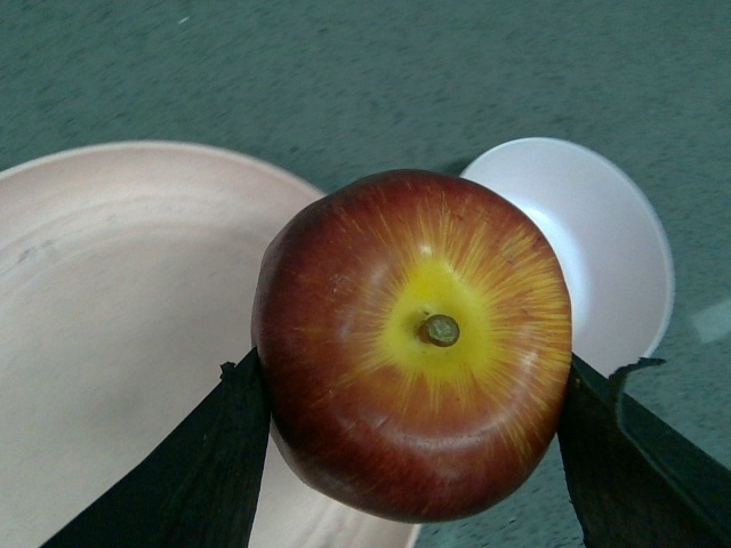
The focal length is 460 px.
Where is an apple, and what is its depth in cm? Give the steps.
Pixel: (412, 314)
Endpoints: (411, 170), (411, 521)
Size in pixels = 521 - 170 = 351 px
Physical size ≈ 7.0 cm
Depth = focal length × physical size / size in pixels = 460 × 7.0 / 351 = 9.2 cm
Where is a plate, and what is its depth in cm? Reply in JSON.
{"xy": [133, 242], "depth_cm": 19.6}
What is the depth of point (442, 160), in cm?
25.8
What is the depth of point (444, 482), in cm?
8.2
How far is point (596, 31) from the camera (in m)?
0.316
